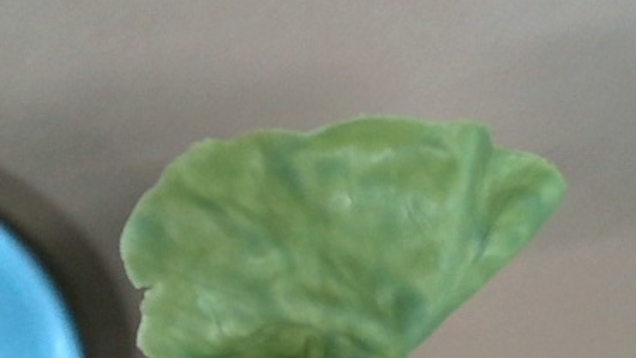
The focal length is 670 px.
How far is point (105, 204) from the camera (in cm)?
29.6
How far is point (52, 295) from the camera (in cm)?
29.2
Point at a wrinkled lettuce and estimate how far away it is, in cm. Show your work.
Location: (295, 259)
Endpoints: (178, 158), (404, 357)
Span in pixels = √((404 - 178)² + (357 - 158)²) = 301 px
True span ≈ 5.5 cm
Distance = focal length × true span / span in pixels = 670 × 5.5 / 301 = 12.2 cm
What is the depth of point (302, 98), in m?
0.275
